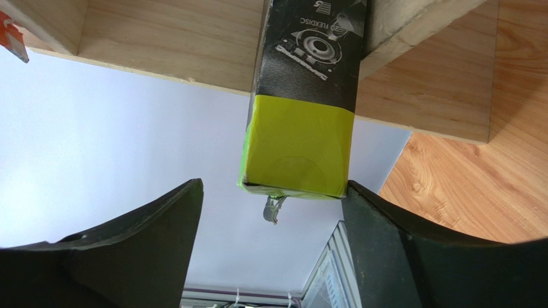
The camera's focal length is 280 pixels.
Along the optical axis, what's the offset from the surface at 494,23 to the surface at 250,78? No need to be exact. -58 millimeters.
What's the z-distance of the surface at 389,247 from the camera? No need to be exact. 84 millimeters.
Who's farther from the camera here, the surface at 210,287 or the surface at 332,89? The surface at 210,287.
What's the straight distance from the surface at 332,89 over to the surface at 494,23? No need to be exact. 307 millimeters.
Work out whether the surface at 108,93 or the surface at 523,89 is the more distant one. The surface at 108,93.
